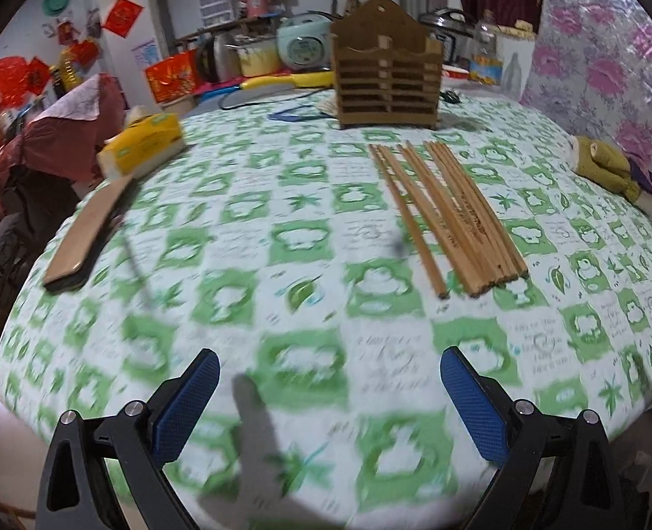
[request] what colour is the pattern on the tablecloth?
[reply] The tablecloth has a green pattern on white.
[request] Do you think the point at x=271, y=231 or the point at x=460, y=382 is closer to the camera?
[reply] The point at x=460, y=382
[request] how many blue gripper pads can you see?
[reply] There are two blue gripper pads.
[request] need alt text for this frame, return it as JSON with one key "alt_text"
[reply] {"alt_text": "Two black gripper fingers with blue pads in front of a table with a patterned cloth, a bundle of wooden sticks, a slatted wooden holder and other household items."}
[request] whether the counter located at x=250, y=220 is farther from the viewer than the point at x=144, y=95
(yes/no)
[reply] No
